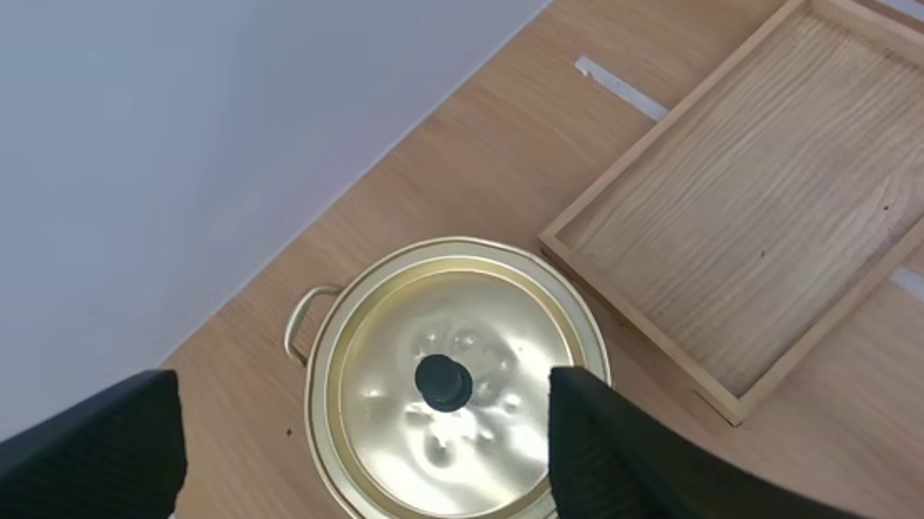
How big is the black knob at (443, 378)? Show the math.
Physical size ≈ 2.8 cm
Edges: (443, 355), (443, 411)
Size in pixels = 411 − 355 = 56 px
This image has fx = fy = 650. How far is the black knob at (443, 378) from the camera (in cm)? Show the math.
Depth = focal length × physical size ÷ size in pixels = 650 × 2.8 ÷ 56 = 32.5 cm
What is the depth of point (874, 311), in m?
0.372
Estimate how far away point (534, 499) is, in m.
0.320
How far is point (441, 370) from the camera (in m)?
0.329
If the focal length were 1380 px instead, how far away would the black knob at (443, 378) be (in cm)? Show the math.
Depth = focal length × physical size ÷ size in pixels = 1380 × 2.8 ÷ 56 = 69.0 cm
